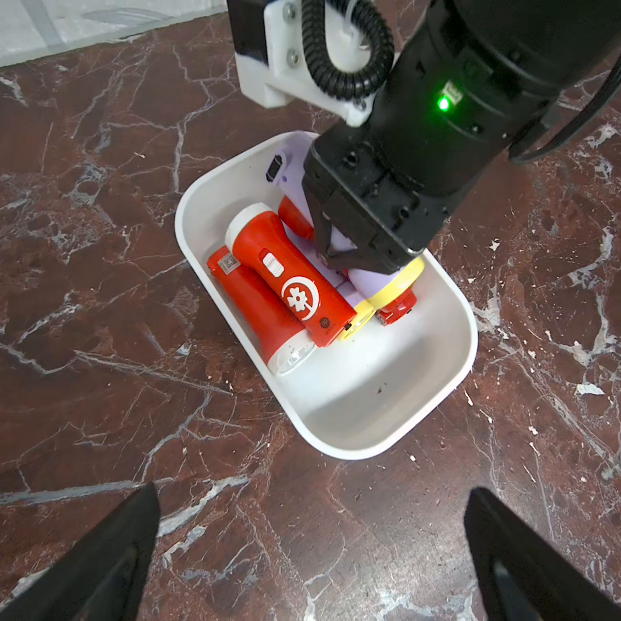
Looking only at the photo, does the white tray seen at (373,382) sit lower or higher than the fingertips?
In the photo, the white tray seen at (373,382) appears higher than the fingertips.
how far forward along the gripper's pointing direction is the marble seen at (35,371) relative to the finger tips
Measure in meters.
0.177 meters.
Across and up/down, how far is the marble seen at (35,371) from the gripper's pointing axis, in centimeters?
It's 23.2 centimeters to the left and 8.9 centimeters down.
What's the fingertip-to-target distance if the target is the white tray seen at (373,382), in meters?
0.228 meters from the fingertips.
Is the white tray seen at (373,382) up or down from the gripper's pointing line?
Shift down.
